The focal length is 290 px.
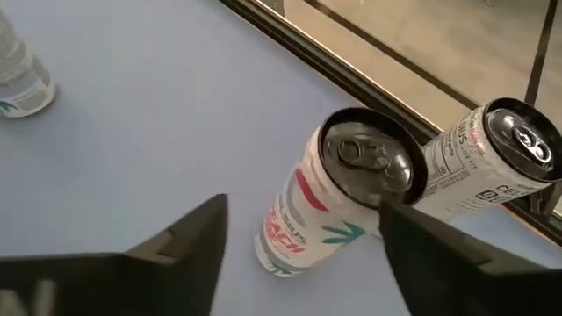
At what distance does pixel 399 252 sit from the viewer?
0.096 m

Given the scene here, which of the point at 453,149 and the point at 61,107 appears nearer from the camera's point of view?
the point at 453,149

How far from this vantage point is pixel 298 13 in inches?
63.63

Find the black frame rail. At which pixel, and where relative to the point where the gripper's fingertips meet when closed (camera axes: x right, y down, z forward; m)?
(346, 77), offset (0.065, -0.118, 0.238)

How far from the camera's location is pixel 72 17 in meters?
0.309

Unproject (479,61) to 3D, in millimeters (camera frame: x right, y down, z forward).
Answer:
(1221, -616, 1761)

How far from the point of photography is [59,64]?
28.1 centimetres

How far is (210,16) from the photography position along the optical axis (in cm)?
35.4

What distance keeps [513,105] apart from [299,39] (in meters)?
0.251

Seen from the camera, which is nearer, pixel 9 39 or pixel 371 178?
pixel 371 178

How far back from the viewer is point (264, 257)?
0.228 meters

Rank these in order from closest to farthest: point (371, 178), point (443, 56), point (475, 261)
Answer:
point (475, 261) < point (371, 178) < point (443, 56)

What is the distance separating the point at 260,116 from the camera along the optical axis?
309mm

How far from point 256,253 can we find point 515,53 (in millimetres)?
2439

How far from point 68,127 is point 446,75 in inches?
71.71

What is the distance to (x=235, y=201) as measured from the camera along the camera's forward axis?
26.2 cm

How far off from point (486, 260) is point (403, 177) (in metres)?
0.079

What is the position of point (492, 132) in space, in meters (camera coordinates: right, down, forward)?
(0.112, -0.014, 0.151)
